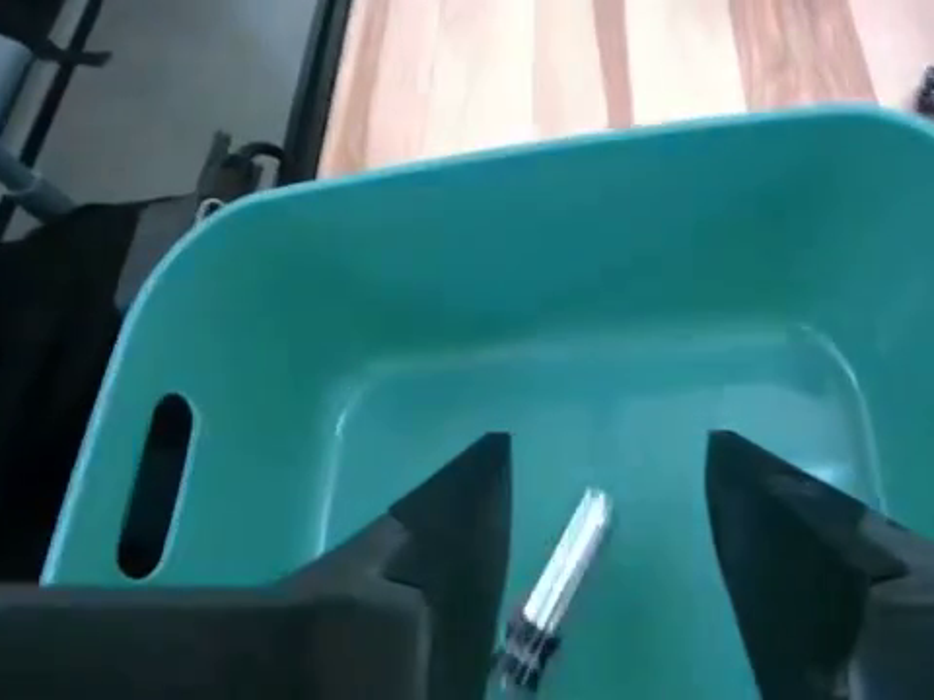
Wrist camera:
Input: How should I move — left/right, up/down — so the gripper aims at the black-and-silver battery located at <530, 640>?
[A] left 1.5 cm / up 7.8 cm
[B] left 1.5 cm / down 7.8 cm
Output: [B] left 1.5 cm / down 7.8 cm
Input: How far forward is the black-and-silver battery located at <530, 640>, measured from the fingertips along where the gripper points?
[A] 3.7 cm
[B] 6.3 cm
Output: [A] 3.7 cm
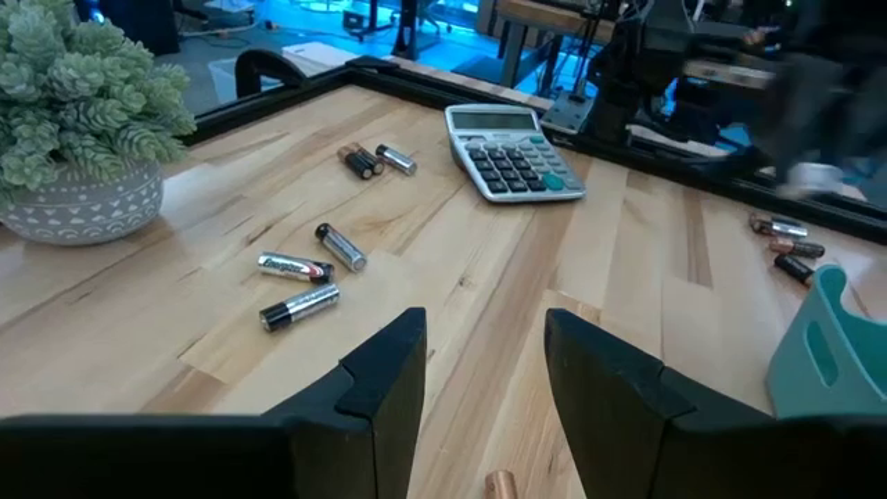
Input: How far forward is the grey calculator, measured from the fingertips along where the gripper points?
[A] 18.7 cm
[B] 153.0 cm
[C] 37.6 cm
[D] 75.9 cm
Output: [C] 37.6 cm
